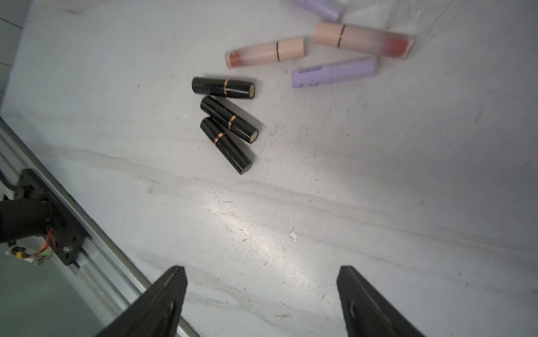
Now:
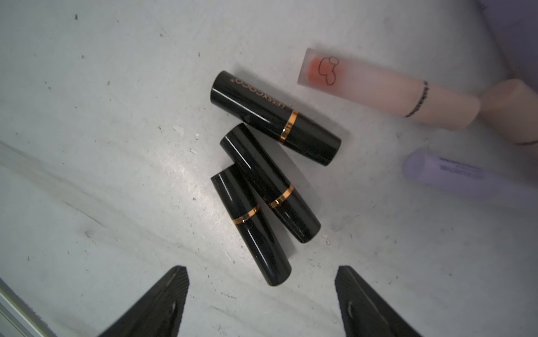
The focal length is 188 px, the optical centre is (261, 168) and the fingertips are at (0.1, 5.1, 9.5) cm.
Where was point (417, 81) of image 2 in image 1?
[275, 43]
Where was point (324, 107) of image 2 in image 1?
[247, 74]
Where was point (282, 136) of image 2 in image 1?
[225, 92]
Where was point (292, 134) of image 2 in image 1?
[227, 90]
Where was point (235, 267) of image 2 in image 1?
[227, 180]
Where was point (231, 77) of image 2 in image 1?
[198, 78]
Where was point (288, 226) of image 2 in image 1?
[240, 135]
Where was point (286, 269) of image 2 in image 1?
[247, 162]
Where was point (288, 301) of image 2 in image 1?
[261, 192]
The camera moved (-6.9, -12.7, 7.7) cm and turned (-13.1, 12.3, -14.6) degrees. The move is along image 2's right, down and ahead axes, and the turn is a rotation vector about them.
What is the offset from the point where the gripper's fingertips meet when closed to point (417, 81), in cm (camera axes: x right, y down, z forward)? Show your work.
Match in image 1: (275, 43)
Lens distortion: small
Corrected for the turn = (275, 43) rotated by (13.1, -12.3, 14.6) degrees = (277, -24)
Parallax in x = 277 − 417 = -140 px
Pixels from centre = 277 − 261 = 16 px
Depth = (focal length × move right − pixels from centre × move ahead) ÷ parallax = (188 × (-6.9) − 16 × 7.7) ÷ (-140) = (-1297.2 − 123.2) ÷ (-140) = -1420.4 ÷ (-140) = 10.1 cm
Right of the camera ≈ 8.4 cm
Down from the camera ≈ -4.4 cm
From the fingertips = (right, down, depth) − fingertips = (8.4, -4.4, 10.1) − (0.1, 5.1, 9.5) = (8.3, -9.5, 0.6) cm
Would closing now pinch that exact spot? no
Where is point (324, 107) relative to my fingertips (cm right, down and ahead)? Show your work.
Match in image 1: (247, 74)
Lens distortion: small, but non-square pixels can throw off triangulation
Depth ≈ 11.9 cm
Right of the camera ≈ 4.0 cm
Down from the camera ≈ -3.6 cm
From the fingertips = (right, down, depth) − fingertips = (4.0, -3.6, 11.9) − (0.1, 5.1, 9.5) = (3.9, -8.7, 2.4) cm
Would closing now pinch that exact spot? no
